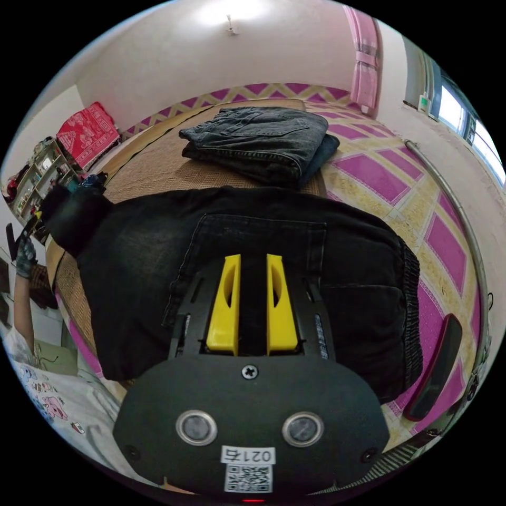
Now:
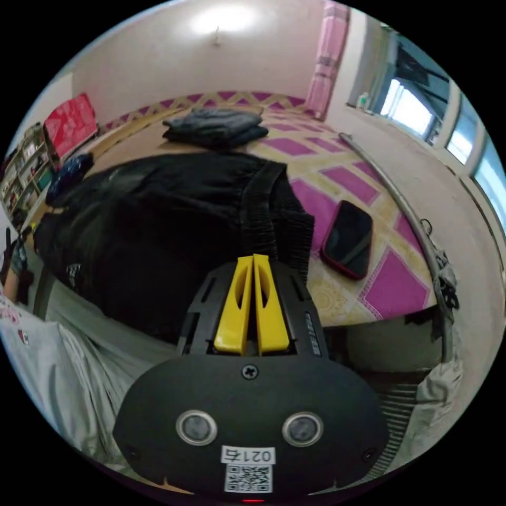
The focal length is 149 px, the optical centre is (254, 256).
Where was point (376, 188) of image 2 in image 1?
[464, 249]
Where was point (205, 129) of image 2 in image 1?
[252, 148]
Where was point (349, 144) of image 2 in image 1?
[419, 157]
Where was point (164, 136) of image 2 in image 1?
[184, 154]
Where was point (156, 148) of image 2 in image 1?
[177, 174]
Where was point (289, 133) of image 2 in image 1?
[358, 143]
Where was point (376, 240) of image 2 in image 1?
out of view
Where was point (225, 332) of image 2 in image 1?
moved
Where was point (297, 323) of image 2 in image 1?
on the gripper
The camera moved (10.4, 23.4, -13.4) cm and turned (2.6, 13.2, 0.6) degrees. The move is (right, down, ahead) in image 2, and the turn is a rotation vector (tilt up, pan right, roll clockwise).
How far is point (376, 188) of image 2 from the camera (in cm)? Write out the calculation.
Same point in image 1: (464, 249)
Lens distortion: too large to triangulate
Estimated depth ≈ 40.8 cm
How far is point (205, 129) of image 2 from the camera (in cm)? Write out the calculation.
Same point in image 1: (252, 148)
Lens distortion: too large to triangulate
Estimated depth ≈ 38.6 cm
